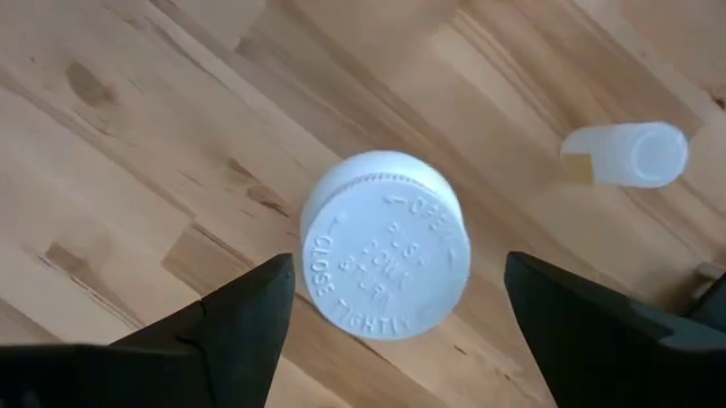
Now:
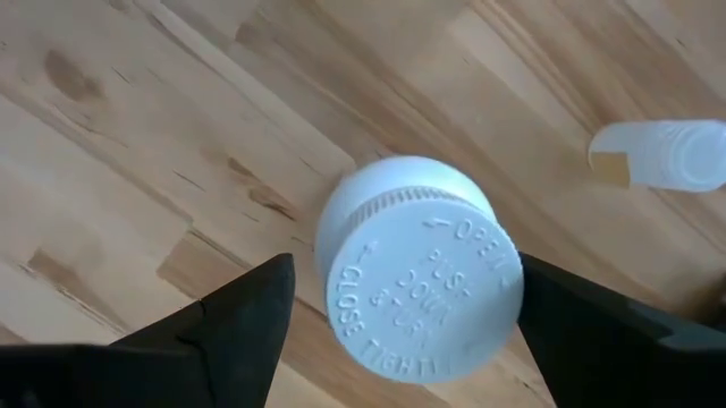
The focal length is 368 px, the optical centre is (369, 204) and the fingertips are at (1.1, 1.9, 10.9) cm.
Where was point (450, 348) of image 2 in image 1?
[407, 310]
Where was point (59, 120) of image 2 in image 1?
[79, 125]
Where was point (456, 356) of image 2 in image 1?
[412, 317]
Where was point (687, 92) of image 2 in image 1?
[652, 100]
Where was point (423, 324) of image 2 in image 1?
[384, 288]
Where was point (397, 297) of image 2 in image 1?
[362, 263]
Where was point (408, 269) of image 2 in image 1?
[370, 239]
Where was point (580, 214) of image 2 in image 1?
[554, 213]
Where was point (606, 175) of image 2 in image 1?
[573, 174]
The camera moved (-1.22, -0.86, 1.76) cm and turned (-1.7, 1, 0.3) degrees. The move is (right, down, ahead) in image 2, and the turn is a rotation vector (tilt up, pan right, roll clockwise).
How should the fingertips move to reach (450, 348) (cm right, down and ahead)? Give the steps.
In image 1: (407, 310)
Lens distortion: small
Corrected for the turn = (407, 310) rotated by (1.7, -1, -0.3) degrees = (401, 298)
Disparity in y = 298 - 348 = -50 px
Pixels from centre = 298 - 204 = 94 px
Depth = (focal length * move down - pixels from centre * move ahead) / disparity = (368 * (-0.86) - 94 * 1.76) / (-50) = (-316.48 - 165.44) / (-50) = -481.92 / (-50) = 9.6 cm
Right of the camera = (x - centre x) * depth / focal length = (450 - 369) * 9.6 / 368 = 2.1 cm
Down from the camera = (y - centre y) * depth / focal length = (348 - 204) * 9.6 / 368 = 3.8 cm
Offset = (right, down, depth) - fingertips = (2.1, 3.8, 9.6) - (1.1, 1.9, 10.9) = (1.0, 1.9, -1.3) cm
Is that point where the fingertips would close? maybe
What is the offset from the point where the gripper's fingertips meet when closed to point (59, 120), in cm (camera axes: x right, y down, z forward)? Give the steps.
In image 1: (79, 125)
Lens distortion: small
Corrected for the turn = (79, 125) rotated by (1.7, -1, -0.3) degrees = (66, 114)
Disparity in x = 66 - 59 = 7 px, too small to triangulate
Estimated depth ~ 20.5 cm
Right of the camera ~ -17.6 cm
Down from the camera ~ -4.8 cm
Offset = (right, down, depth) - fingertips = (-17.6, -4.8, 20.5) - (1.1, 1.9, 10.9) = (-18.7, -6.7, 9.6) cm
Is that point where the fingertips would close? no
